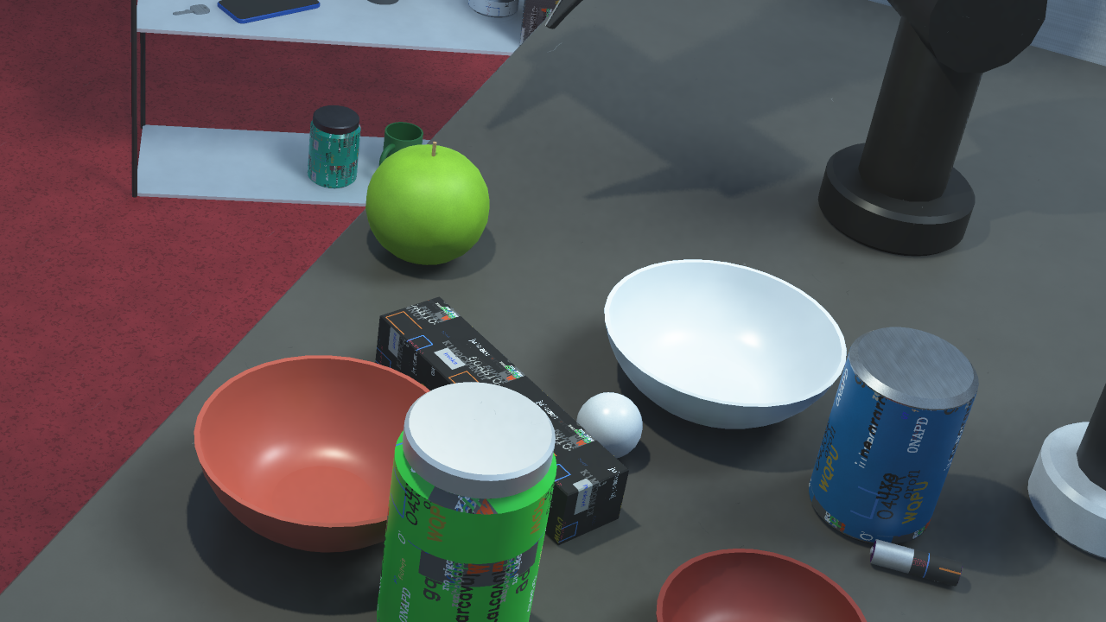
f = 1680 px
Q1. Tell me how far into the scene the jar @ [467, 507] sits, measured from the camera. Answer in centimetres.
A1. 78.5

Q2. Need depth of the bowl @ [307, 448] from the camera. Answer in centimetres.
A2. 97.1

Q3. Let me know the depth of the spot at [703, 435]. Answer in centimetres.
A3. 104.3

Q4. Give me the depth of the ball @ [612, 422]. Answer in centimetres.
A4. 98.7

